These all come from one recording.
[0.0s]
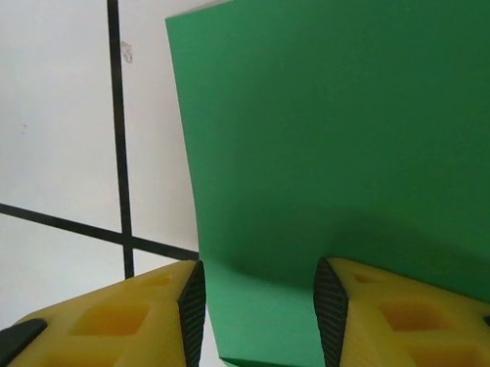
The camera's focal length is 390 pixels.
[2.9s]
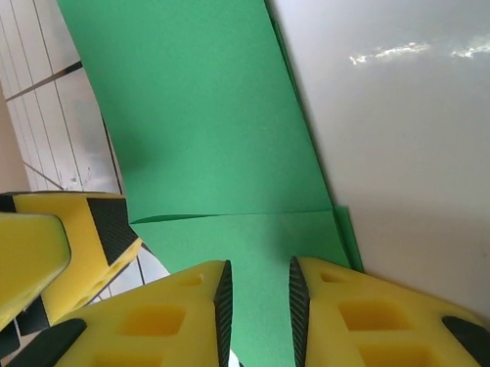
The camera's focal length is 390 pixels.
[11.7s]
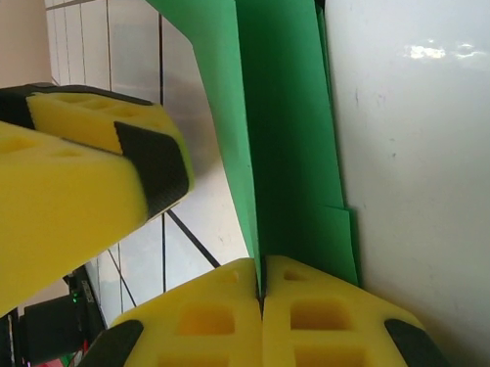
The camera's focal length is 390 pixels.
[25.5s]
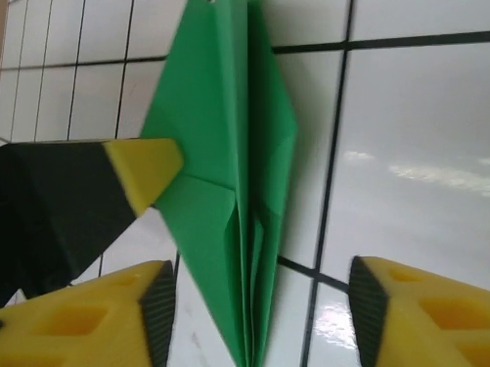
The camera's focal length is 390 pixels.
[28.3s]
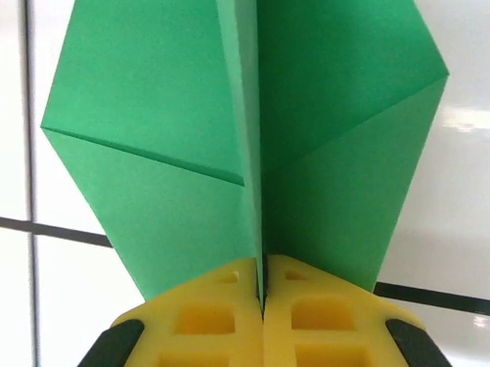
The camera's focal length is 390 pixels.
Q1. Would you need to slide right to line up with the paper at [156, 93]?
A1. no

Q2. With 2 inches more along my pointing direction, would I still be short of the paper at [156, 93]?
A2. no

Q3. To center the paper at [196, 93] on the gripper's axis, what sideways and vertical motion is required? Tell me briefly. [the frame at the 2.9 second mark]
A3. That's 0.7 inches left and 1.4 inches up.

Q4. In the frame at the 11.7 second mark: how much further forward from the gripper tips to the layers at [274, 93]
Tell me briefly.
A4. Close to 0.8 inches.

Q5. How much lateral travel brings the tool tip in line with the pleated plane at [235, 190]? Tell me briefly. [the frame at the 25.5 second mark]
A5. Close to 0.4 inches left.

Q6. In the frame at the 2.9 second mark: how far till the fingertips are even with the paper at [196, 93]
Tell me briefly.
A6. Looks like 1.4 inches.

